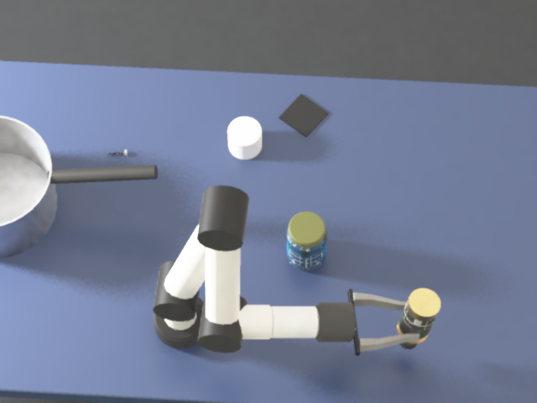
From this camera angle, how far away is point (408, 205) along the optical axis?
127.74 inches

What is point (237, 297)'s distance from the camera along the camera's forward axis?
291.9cm

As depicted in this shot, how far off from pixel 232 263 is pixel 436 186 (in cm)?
53.3

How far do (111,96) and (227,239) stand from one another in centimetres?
63.4

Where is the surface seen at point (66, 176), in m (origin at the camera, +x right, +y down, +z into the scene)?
(-0.314, -0.038, 3.142)

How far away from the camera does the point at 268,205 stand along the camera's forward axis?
3.247 meters

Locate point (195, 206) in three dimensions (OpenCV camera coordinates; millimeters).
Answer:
(-117, 9, 3247)

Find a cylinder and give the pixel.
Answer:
(245, 138)

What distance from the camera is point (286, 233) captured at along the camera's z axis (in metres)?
3.223

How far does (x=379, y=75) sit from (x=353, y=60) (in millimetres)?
65

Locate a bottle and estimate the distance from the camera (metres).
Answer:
[419,316], 2.976 metres

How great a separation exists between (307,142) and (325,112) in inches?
2.43

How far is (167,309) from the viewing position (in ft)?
9.909

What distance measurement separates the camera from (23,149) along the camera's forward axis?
128.45 inches

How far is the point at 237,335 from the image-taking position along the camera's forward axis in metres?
2.955

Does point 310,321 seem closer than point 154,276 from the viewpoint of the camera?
Yes

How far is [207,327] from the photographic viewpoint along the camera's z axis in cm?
295.2
